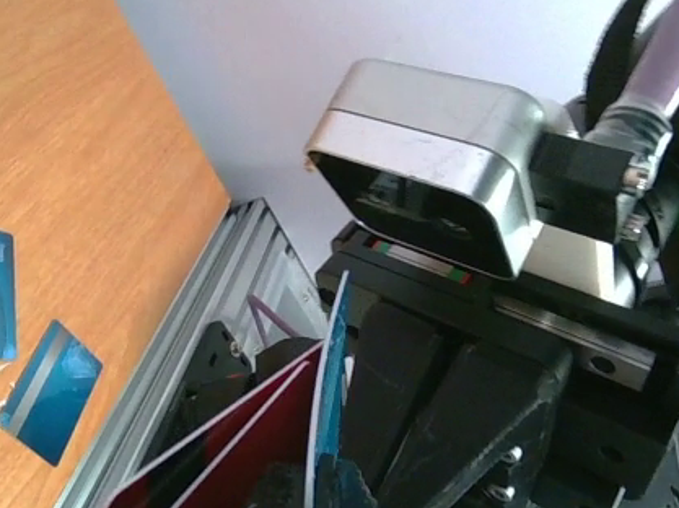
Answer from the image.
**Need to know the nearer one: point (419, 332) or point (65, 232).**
point (419, 332)

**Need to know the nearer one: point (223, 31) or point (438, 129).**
point (438, 129)

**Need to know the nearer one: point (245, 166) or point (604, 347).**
point (604, 347)

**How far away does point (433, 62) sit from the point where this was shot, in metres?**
0.652 m

